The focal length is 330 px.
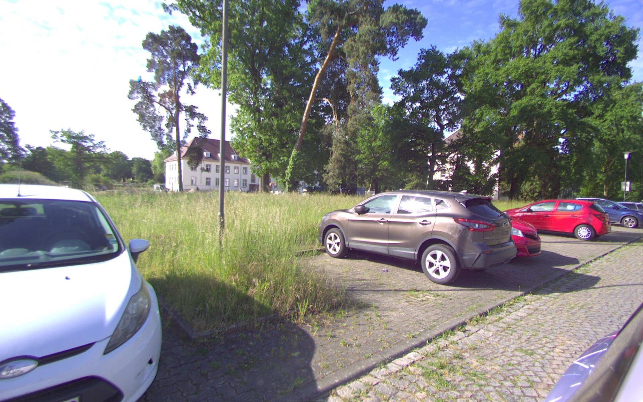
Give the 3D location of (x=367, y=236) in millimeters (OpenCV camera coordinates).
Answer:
(1070, 807, 7038)

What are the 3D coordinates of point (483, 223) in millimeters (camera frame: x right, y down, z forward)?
(2724, 420, 5452)

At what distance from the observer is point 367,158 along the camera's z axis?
193ft

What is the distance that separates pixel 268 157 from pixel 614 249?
2800 cm

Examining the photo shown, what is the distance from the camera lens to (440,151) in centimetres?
4011

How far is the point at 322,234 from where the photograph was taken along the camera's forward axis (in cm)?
820

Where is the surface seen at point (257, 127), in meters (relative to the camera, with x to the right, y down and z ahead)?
(-5.77, -6.45, 32.04)

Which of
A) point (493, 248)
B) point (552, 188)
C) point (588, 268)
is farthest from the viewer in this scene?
point (552, 188)

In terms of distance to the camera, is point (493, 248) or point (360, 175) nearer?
point (493, 248)

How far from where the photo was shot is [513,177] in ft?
142

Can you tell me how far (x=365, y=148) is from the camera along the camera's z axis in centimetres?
5614

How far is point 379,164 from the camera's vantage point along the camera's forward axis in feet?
195

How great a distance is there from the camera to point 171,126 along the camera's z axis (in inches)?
1770

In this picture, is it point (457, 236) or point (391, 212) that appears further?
point (391, 212)

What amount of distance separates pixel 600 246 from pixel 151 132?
149ft

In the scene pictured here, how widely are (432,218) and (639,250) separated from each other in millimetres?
8722

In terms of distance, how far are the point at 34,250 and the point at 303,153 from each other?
31.7 metres

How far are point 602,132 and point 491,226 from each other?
40344 millimetres

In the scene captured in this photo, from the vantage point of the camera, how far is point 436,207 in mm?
6008

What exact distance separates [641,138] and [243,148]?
226ft

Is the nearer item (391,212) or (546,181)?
(391,212)

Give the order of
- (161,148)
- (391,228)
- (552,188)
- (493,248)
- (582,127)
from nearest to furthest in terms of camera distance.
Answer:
(493,248) → (391,228) → (582,127) → (161,148) → (552,188)

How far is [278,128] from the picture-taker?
3208cm
